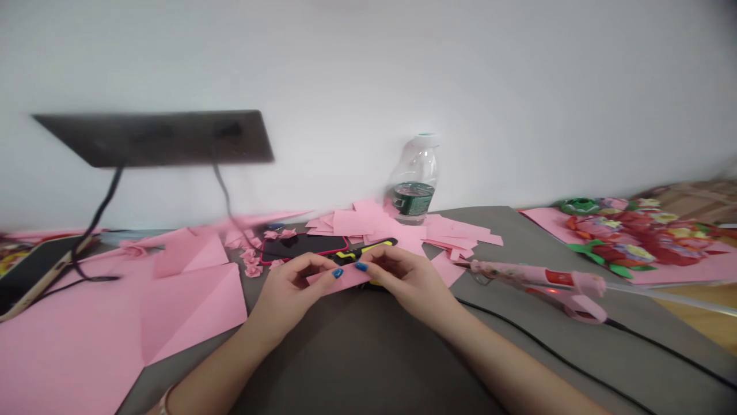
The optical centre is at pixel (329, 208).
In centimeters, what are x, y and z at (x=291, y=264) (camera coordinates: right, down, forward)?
(-4.3, 8.4, 20.4)

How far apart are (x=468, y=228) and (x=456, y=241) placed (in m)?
0.07

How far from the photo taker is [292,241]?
14.03 inches

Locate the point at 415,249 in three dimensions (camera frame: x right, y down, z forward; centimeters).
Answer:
(14.6, 9.4, 30.7)

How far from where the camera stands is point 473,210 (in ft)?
1.33

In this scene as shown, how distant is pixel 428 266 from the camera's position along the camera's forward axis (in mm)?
189

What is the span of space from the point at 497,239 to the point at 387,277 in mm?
260

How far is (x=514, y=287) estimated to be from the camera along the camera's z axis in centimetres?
24.9

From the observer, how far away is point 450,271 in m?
0.27

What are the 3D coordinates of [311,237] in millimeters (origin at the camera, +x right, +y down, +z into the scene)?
(-36, 76, 352)

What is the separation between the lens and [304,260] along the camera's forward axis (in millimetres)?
209

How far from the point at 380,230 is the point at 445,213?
0.589 ft

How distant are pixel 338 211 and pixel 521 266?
269 millimetres

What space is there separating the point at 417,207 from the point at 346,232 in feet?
0.45

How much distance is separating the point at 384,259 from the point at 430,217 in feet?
0.70

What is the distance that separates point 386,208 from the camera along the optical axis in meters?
0.34

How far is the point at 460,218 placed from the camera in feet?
1.23

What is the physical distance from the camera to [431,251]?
30.1cm
